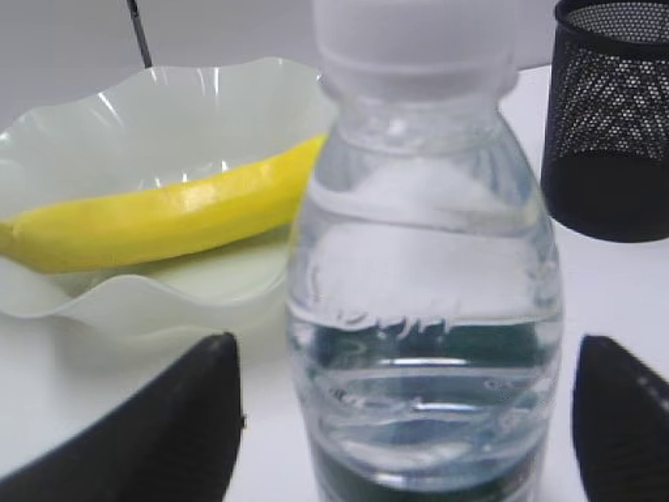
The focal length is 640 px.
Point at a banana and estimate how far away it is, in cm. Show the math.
Location: (178, 218)
Edge pixels: (147, 190), (163, 258)
Size in pixels = √((163 − 147)² + (258 − 190)²) = 70 px
Physical size ≈ 3.2 cm
Depth = focal length × physical size / size in pixels = 640 × 3.2 / 70 = 29.3 cm
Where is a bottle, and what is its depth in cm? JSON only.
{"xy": [434, 374], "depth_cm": 12.9}
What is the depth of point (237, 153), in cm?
38.5
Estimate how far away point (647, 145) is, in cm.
29.9
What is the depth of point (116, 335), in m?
0.279
